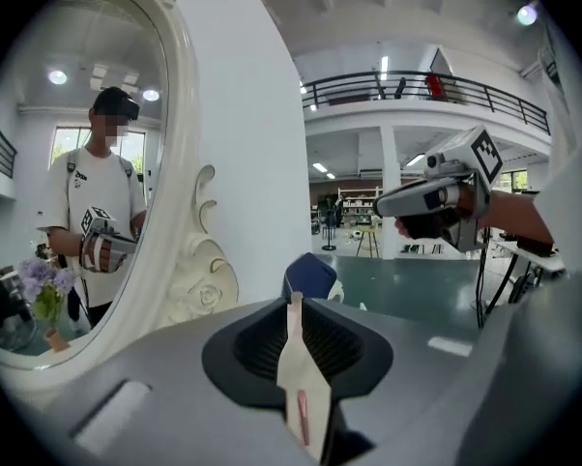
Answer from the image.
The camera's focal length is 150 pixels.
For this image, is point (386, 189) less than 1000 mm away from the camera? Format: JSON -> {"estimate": false}
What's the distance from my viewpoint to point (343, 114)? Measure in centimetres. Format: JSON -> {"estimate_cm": 198.2}
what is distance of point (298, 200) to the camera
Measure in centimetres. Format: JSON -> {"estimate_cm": 71.2}
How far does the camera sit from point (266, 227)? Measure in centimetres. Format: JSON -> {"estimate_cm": 47.2}
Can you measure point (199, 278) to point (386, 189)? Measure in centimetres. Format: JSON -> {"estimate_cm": 258.2}
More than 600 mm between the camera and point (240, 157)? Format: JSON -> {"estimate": false}
